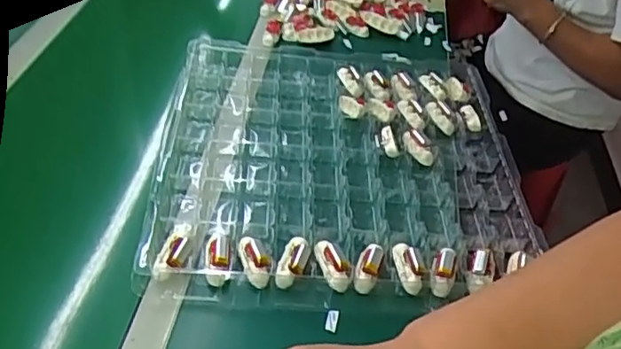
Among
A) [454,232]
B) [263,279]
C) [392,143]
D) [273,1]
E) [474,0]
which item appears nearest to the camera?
[263,279]

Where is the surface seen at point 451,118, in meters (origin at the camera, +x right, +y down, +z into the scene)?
(0.198, -0.079, 0.842)

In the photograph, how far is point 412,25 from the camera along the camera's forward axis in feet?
3.364

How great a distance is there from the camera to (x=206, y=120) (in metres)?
0.810

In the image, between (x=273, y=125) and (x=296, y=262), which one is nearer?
(x=296, y=262)

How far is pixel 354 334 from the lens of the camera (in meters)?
0.615

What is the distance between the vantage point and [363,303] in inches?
24.89

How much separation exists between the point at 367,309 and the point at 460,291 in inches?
3.98

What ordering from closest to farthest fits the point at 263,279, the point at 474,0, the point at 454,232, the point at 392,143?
the point at 263,279, the point at 454,232, the point at 392,143, the point at 474,0

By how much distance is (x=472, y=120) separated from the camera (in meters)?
0.848

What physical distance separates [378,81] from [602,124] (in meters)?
0.480

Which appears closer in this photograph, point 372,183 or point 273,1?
point 372,183

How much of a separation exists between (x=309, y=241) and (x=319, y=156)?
5.95 inches

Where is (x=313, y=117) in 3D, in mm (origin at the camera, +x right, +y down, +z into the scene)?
(4, -79, 823)

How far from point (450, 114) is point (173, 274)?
451 mm

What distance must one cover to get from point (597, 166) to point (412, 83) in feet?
1.879

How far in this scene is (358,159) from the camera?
775 mm

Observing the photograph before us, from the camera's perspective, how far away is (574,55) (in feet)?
3.094

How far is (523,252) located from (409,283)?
15.1cm

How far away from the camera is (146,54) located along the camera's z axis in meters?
1.331

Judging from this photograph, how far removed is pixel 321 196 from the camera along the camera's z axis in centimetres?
73.8

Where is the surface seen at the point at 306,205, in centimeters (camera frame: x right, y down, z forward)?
(-0.5, 3.6, 70.4)

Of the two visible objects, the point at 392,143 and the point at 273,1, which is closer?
the point at 392,143
